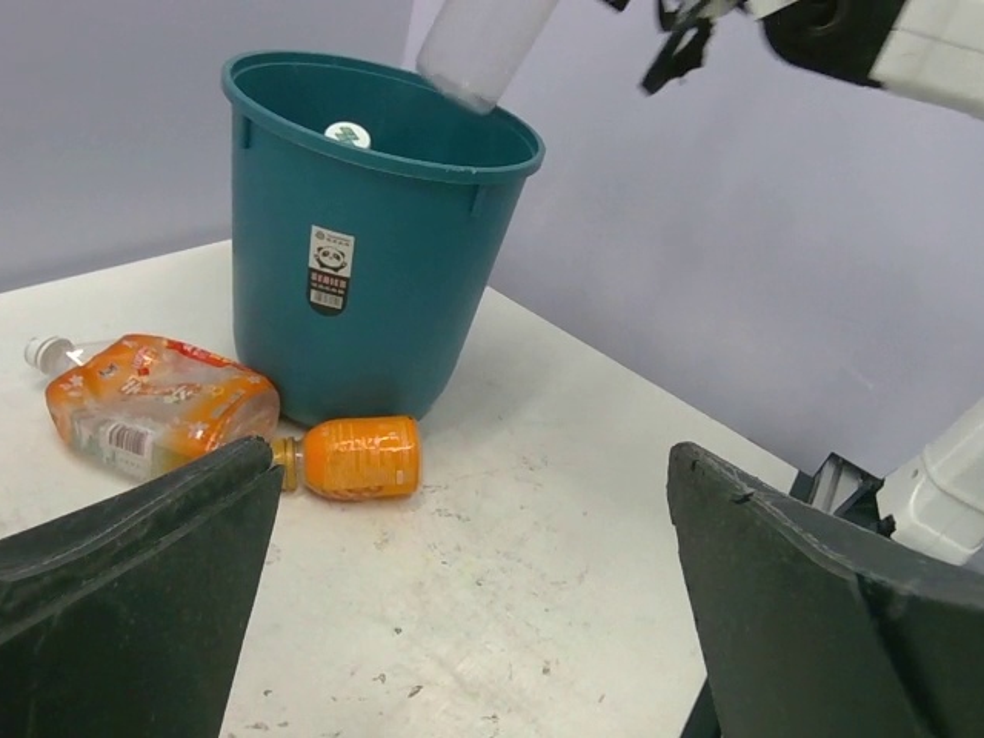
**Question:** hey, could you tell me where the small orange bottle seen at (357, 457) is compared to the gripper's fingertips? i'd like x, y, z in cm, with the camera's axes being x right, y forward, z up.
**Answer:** (-9.8, 36.6, -4.5)

